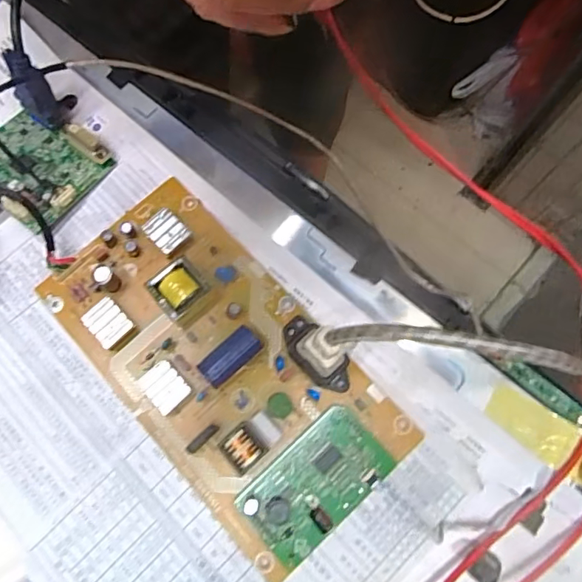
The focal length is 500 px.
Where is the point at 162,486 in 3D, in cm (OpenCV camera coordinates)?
(-7.2, 10.8, 27.4)

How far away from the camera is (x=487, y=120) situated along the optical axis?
4.159 feet

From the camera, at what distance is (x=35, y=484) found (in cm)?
26.8

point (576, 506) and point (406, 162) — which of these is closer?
point (576, 506)

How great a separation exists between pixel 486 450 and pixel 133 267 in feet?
0.739

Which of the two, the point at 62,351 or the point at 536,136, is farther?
the point at 536,136

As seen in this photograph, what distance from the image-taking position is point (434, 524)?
0.895 ft

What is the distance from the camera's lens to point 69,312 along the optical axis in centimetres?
29.2

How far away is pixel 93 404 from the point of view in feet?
0.920

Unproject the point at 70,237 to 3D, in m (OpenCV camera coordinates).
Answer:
(-0.141, -0.034, 0.306)

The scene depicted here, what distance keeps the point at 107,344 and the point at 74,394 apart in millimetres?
37

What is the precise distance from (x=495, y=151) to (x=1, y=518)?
4.541ft

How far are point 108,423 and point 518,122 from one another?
1176mm

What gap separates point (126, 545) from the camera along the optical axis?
265 mm

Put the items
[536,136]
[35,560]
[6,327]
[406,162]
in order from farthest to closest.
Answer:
[406,162] > [536,136] > [6,327] > [35,560]

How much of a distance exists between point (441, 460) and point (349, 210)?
0.154 meters

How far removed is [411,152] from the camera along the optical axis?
1.348m

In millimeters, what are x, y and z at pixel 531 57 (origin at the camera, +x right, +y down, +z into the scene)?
(514, -508, 1148)

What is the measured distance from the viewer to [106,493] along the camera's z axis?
0.271 metres

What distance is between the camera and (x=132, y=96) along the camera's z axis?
335 mm

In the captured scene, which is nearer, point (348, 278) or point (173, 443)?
point (173, 443)

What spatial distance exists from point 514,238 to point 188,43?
3.236ft

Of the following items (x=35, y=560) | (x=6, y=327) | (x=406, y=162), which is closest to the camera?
(x=35, y=560)
